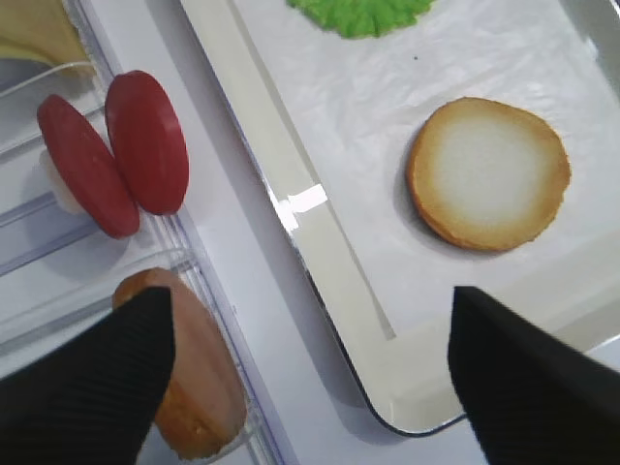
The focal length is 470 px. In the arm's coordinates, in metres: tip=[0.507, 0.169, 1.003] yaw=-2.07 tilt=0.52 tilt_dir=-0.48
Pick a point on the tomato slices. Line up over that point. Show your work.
Tomato slices: pixel (121, 160)
Spot straight below the gripper: (313, 297)
Offset right in the image ≈ -0.114 m
Offset up in the image ≈ 0.081 m
Image right, in the arm's axes = (cos(yaw), sin(yaw)) = (cos(-2.07), sin(-2.07)) = (-0.479, -0.878)
Image up, in the arm's axes = (-sin(yaw), cos(yaw)) = (0.878, -0.479)
Move = offset right · image right + offset up · image up = -0.114 · (-0.479, -0.878) + 0.081 · (0.878, -0.479) = (0.126, 0.061) m
New position = tip + move = (0.507, 0.169) + (0.126, 0.061) = (0.633, 0.230) m
Distance to move = √(0.126² + 0.061²) = 0.140 m
Already lined up (within 0.02 m)? 0.140 ≥ 0.02, so no
